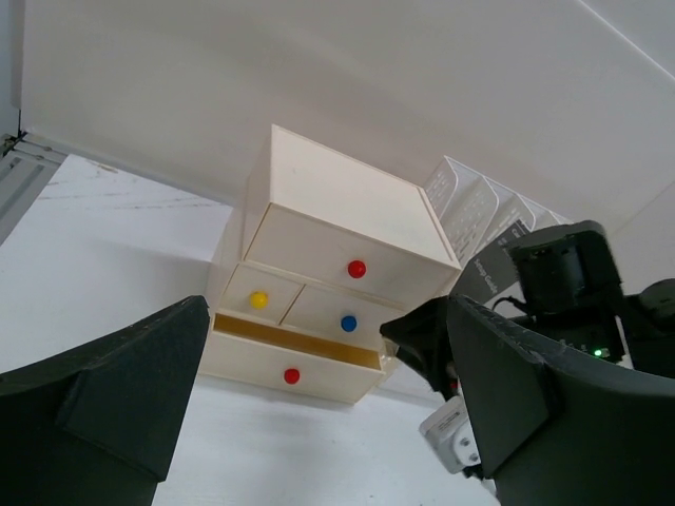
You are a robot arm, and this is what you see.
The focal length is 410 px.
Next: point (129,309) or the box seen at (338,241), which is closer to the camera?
the box seen at (338,241)
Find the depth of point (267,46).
61.0 cm
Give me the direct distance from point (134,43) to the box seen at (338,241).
44.8 cm
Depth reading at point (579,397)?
6.6 cm
